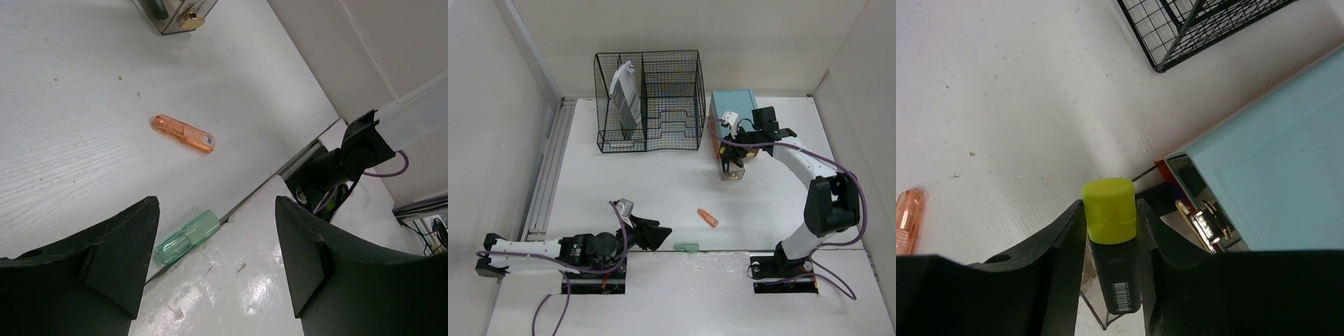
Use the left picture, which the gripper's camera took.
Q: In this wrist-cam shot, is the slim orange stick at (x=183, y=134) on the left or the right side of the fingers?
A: Looks like left.
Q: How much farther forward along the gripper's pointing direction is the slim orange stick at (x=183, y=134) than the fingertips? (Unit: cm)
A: I'd say 16.9 cm.
